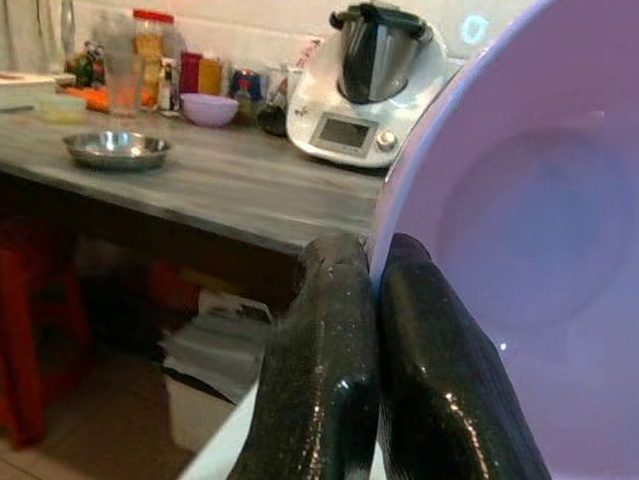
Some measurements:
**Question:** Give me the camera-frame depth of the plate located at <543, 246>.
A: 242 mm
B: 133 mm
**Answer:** B

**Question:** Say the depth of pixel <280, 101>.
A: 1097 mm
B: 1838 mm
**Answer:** A

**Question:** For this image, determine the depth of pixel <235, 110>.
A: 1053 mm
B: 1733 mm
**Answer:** A

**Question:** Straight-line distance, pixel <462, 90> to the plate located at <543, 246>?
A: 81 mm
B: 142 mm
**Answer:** A

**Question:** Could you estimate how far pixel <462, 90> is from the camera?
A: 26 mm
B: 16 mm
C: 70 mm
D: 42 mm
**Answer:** C

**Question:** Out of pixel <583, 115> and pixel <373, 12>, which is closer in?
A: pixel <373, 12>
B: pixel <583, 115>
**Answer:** B

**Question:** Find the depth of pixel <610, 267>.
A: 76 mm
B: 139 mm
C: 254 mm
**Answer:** B

